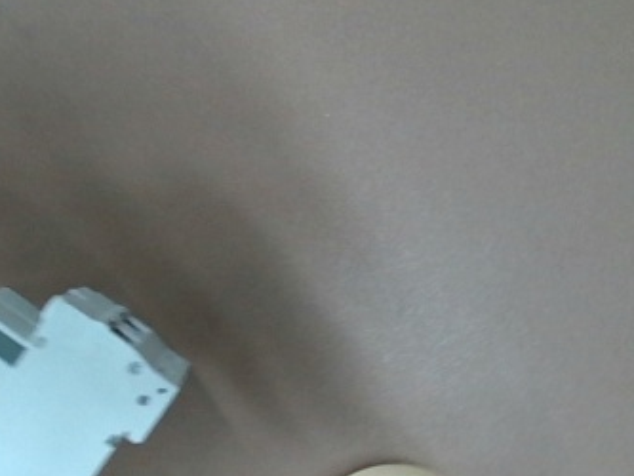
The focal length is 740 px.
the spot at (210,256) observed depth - 23.5 cm.
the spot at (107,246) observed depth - 23.2 cm.
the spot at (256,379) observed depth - 23.7 cm.
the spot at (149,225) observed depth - 23.3 cm.
